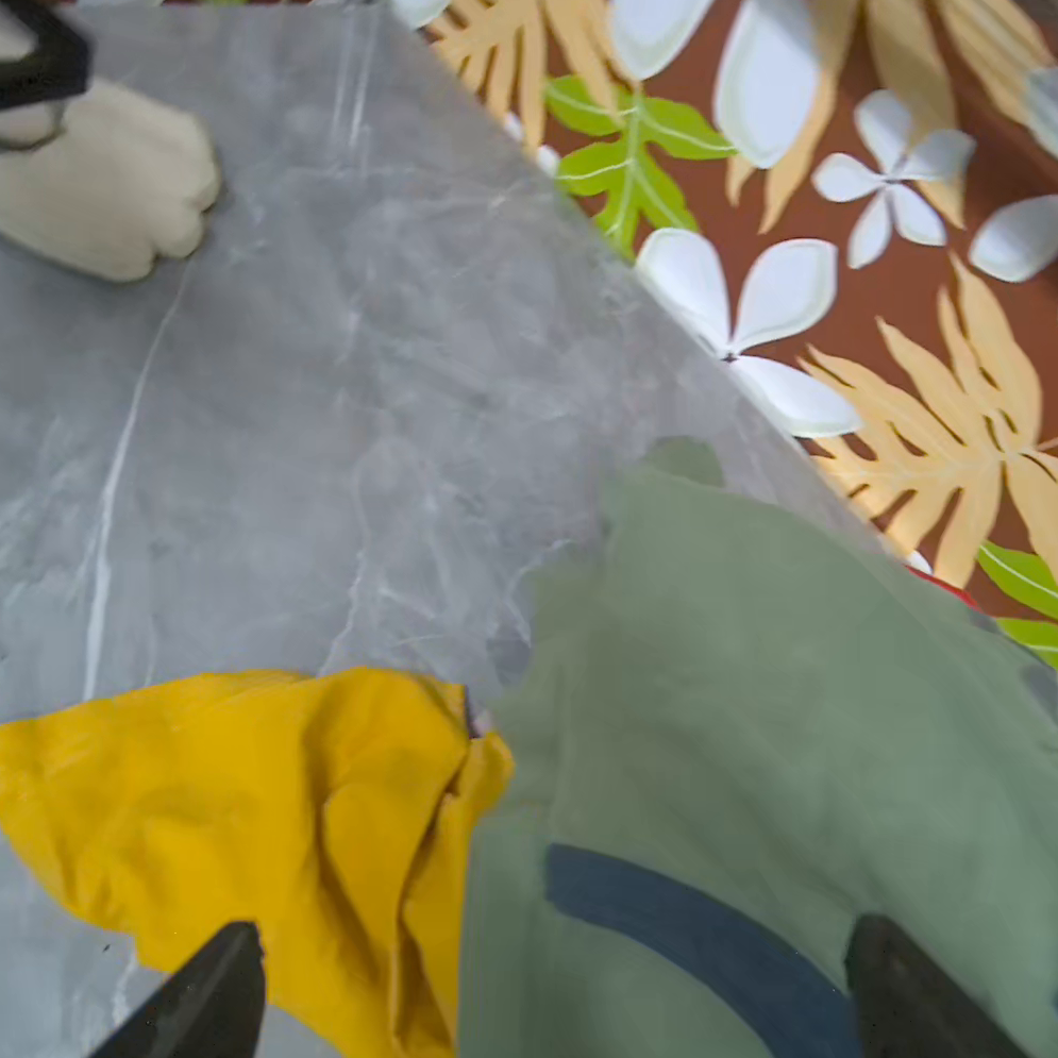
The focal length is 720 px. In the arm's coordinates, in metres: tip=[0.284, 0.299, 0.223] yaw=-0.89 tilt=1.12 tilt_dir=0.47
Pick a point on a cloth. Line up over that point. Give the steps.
Cloth: pixel (252, 800)
Spot straight below the gripper: (309, 1036)
Gap right in the picture ≈ -0.035 m
Gap up in the picture ≈ 0.068 m
Picture right, in the arm's axes = (cos(yaw), sin(yaw)) = (cos(-0.89), sin(-0.89)) = (0.629, -0.777)
Picture up, in the arm's axes = (-sin(yaw), cos(yaw)) = (0.777, 0.629)
Move = gap right · picture right + gap up · picture up = -0.035 · (0.629, -0.777) + 0.068 · (0.777, 0.629) = (0.031, 0.070) m
Goal = tip + move = (0.284, 0.299) + (0.031, 0.070) = (0.315, 0.369) m
Length of the move = √(0.031² + 0.070²) = 0.077 m
Lined up before the move (within 0.02 m)? 0.077 ≥ 0.02, so no
